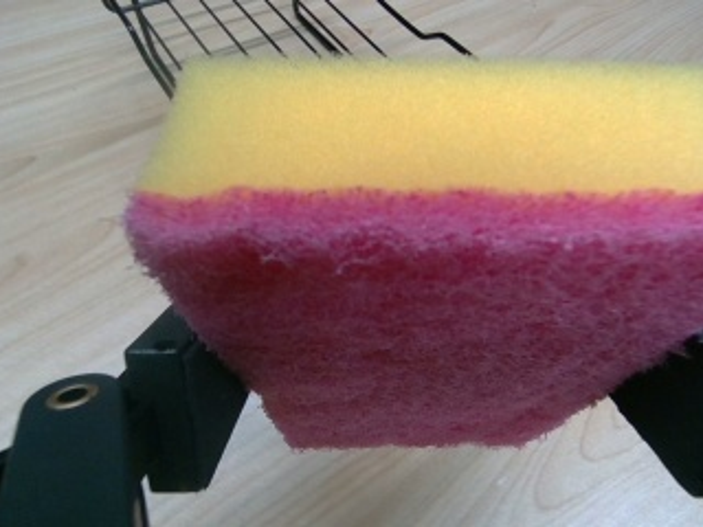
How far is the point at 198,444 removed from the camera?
2.89 inches

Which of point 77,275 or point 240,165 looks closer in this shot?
point 240,165

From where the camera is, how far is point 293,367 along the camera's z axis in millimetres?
65

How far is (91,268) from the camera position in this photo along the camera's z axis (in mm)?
231

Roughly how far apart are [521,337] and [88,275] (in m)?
0.226

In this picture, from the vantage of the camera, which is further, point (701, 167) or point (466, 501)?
point (466, 501)

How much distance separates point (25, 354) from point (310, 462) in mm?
129

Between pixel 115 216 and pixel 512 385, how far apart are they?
231 mm

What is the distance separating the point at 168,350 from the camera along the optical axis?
2.74 inches

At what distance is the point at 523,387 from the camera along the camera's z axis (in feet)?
0.238

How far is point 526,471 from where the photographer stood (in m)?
0.190

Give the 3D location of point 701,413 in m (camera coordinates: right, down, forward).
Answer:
(0.052, 0.022, 0.067)

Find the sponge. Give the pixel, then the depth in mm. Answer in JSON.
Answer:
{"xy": [473, 251], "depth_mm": 38}

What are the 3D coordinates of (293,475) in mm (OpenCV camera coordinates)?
(-23, 83, 187)

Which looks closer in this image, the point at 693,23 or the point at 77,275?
the point at 77,275

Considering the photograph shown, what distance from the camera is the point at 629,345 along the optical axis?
2.31 inches

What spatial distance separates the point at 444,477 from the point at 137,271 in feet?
0.547

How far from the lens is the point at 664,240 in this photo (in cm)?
3.7
